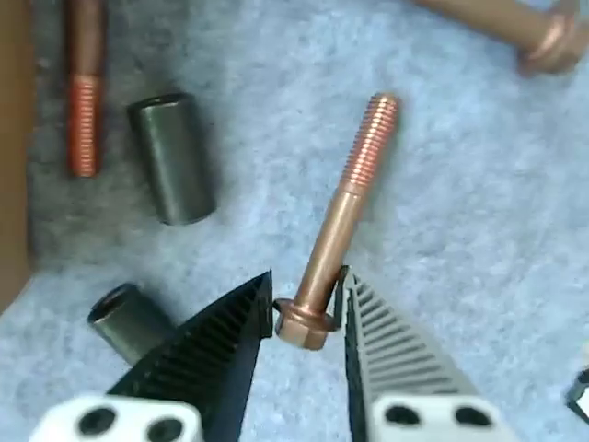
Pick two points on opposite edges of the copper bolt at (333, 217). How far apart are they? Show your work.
Physical span ≈ 7.3 cm
Opposite edges: (295, 344), (370, 99)
Span in the image = sqrt((370 - 295)^2 + (344 - 99)^2) = 256 px
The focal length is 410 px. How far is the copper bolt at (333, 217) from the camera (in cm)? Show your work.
Distance from the camera = focal length * physical span / span in the image = 410 * 7.3 / 256 = 11.7 cm
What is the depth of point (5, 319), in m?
0.143
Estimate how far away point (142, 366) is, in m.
0.086
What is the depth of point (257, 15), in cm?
10.8
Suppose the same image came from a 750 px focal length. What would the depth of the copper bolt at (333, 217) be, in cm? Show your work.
Distance from the camera = focal length * physical span / span in the image = 750 * 7.3 / 256 = 21.4 cm
